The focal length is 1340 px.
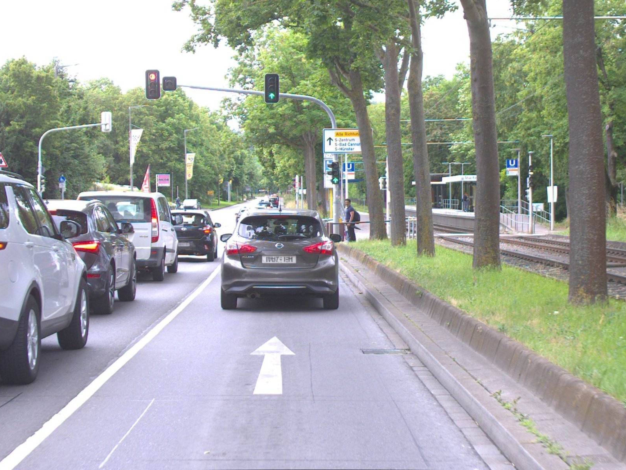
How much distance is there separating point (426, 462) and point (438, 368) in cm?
467

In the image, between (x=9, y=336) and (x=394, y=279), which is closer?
(x=9, y=336)

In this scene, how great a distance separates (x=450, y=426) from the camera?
30.9 ft

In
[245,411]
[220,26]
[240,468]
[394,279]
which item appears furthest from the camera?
[220,26]

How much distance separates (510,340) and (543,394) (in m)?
2.01

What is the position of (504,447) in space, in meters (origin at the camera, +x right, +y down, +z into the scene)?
(1.23, 1.36, 8.64)

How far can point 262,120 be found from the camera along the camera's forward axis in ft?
243

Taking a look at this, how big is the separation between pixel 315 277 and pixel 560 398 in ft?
32.3

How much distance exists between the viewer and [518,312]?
13.5 m

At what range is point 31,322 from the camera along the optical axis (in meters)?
11.1

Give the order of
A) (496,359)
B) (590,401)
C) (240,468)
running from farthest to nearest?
(496,359), (590,401), (240,468)

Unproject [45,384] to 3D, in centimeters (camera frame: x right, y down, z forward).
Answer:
(-231, 128, 1159)

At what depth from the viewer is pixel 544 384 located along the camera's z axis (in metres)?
9.73

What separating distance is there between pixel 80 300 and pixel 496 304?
452 centimetres

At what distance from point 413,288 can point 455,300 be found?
4.49 metres

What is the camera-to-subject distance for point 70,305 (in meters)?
12.9

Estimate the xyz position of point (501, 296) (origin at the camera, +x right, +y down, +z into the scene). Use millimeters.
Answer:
(2288, 741, 16267)

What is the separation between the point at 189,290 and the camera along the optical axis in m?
25.2

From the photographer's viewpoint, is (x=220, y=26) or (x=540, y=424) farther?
(x=220, y=26)

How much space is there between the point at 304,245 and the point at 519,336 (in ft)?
25.0

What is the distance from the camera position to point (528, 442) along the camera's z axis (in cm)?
798

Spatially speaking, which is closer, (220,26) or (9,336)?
(9,336)

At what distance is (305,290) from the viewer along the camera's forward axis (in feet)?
61.9
